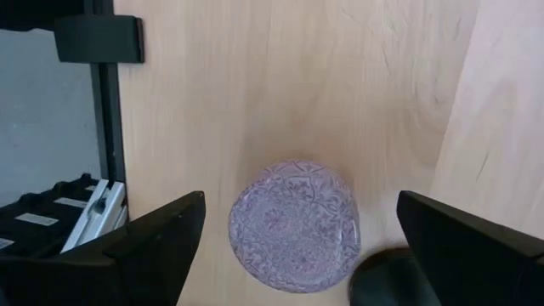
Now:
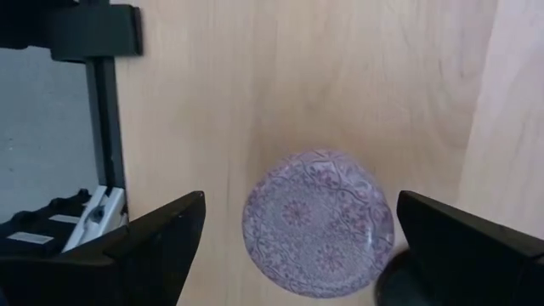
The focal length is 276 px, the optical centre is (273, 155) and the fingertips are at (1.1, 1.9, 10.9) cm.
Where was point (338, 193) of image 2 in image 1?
[311, 205]
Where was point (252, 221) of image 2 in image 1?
[236, 224]
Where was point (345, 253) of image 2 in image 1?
[316, 257]
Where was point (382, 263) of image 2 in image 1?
[348, 267]
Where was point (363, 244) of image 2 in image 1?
[332, 250]
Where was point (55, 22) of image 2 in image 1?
[61, 30]
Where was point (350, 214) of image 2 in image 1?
[322, 224]
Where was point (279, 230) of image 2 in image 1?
[260, 233]
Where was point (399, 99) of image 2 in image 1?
[379, 118]
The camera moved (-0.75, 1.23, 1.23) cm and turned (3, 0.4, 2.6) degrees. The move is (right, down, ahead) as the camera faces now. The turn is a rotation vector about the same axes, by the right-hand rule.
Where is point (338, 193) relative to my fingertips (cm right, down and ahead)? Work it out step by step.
In image 1: (311, 205)
Lens distortion: small
Without the rotation = (311, 205) rotated by (-3, -0.4, -2.6) degrees = (312, 218)
Parallax in x = 312 - 338 = -26 px
Pixels from centre = 312 - 273 = 39 px
Depth = (focal length · move right - pixels from centre · move ahead) / parallax = (276 · (-0.75) - 39 · 1.23) / (-26) = (-207 - 47.97) / (-26) = -254.97 / (-26) = 9.8 cm
Right of the camera = (x - centre x) · depth / focal length = (338 - 273) · 9.8 / 276 = 2.3 cm
Down from the camera = (y - centre y) · depth / focal length = (193 - 155) · 9.8 / 276 = 1.3 cm
Offset = (right, down, depth) - fingertips = (2.3, 1.3, 9.8) - (1.1, 1.9, 10.9) = (1.2, -0.6, -1.1) cm
Between the fingers? yes
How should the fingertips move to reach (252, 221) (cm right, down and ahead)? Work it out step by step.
In image 1: (236, 224)
Lens distortion: small
Without the rotation = (236, 224) rotated by (-3, -0.4, -2.6) degrees = (237, 241)
Parallax in y = 241 - 221 = 20 px
Pixels from centre = 241 - 155 = 86 px
Depth = (focal length · move down - pixels from centre · move ahead) / parallax = (276 · 1.23 - 86 · 1.23) / 20 = (339.48 - 105.78) / 20 = 233.7 / 20 = 11.7 cm
Right of the camera = (x - centre x) · depth / focal length = (252 - 273) · 11.7 / 276 = -0.9 cm
Down from the camera = (y - centre y) · depth / focal length = (221 - 155) · 11.7 / 276 = 2.8 cm
Offset = (right, down, depth) - fingertips = (-0.9, 2.8, 11.7) - (1.1, 1.9, 10.9) = (-2.0, 0.9, 0.8) cm
Between the fingers? maybe
